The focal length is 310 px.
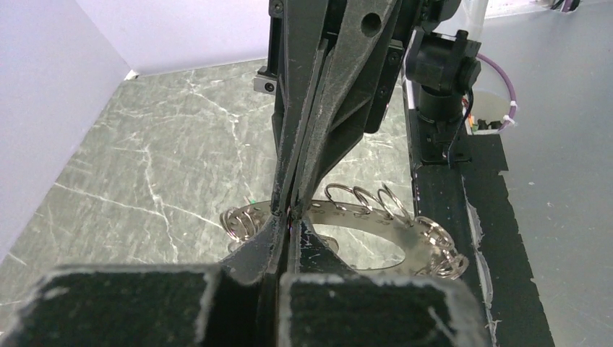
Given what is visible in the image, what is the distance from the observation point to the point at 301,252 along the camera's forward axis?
0.088 metres

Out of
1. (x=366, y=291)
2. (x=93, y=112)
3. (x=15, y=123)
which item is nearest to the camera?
(x=366, y=291)

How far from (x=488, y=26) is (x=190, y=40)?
0.658 m

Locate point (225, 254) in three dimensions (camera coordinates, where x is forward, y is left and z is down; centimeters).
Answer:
(45.5, 11.8, 11.5)

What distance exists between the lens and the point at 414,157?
1.529 ft

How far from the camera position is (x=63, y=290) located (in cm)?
3.2

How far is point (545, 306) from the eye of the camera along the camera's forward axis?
325 mm

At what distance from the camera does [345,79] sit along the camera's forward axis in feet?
0.402

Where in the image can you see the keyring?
[434,242]

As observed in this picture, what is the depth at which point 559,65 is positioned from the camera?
1.651ft

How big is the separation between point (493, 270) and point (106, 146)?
0.740 meters

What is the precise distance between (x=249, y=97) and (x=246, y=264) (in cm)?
60.9

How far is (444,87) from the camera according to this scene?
40.1cm

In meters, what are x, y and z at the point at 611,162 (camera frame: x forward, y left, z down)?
(0.395, -0.391, -0.017)

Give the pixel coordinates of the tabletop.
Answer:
(144, 166)

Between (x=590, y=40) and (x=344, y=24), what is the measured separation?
0.633 meters

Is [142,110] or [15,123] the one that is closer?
[15,123]

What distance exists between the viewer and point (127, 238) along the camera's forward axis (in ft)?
1.685

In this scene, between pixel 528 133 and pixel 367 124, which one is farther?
pixel 528 133
